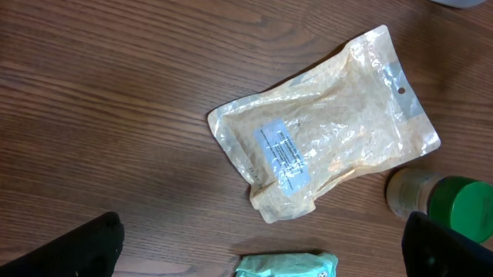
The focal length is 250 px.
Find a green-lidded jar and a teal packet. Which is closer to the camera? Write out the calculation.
Green-lidded jar: pixel (452, 197), depth ≈ 24.7 cm
Teal packet: pixel (302, 265), depth ≈ 27.7 cm
Compare the depths: 24.7 < 27.7
Closer: green-lidded jar
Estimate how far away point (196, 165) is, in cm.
26.7
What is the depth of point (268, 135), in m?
0.258
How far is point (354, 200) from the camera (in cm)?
31.2
